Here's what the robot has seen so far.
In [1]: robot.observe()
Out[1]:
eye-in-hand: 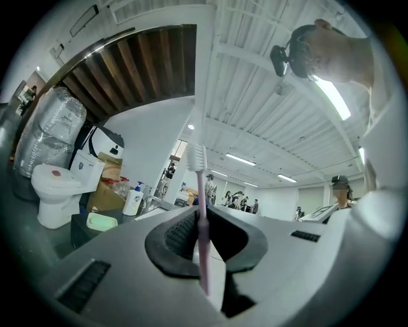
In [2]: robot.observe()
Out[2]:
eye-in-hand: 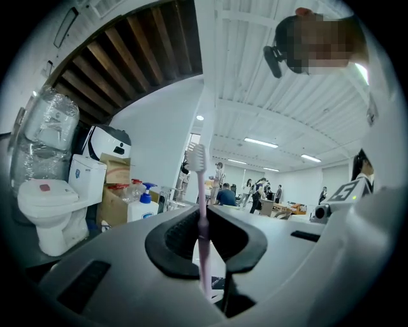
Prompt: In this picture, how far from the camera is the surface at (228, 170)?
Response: 483 cm

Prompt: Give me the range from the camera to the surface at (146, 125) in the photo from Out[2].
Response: 131 cm

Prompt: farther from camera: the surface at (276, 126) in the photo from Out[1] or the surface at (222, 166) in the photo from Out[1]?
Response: the surface at (222, 166) in the photo from Out[1]

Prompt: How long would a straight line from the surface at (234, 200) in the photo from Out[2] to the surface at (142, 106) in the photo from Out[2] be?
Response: 270 cm

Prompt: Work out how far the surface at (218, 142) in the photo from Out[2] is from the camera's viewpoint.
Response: 401 cm

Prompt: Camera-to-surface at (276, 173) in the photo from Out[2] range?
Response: 481 cm

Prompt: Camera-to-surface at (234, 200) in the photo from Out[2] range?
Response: 210 cm

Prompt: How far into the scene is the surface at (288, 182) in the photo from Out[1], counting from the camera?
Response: 393 cm

